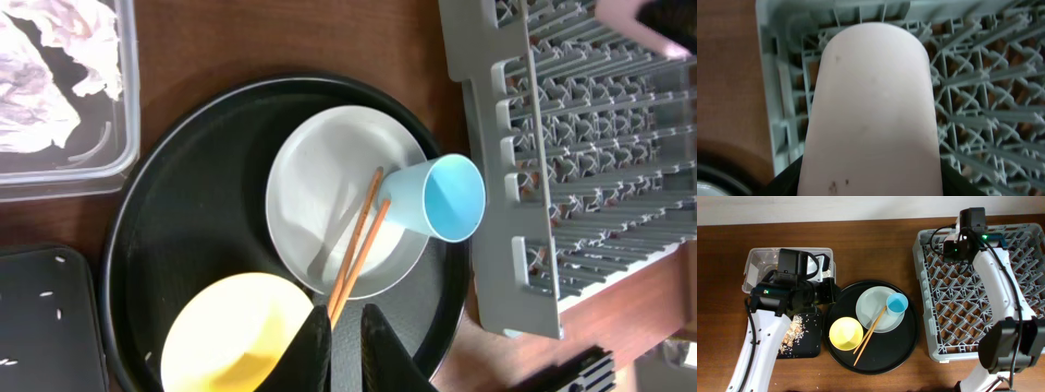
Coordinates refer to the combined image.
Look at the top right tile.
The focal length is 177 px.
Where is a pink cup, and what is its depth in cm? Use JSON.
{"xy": [871, 103], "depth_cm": 7.7}
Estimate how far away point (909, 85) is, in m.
0.09
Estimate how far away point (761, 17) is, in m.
0.17
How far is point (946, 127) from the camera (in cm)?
25.5
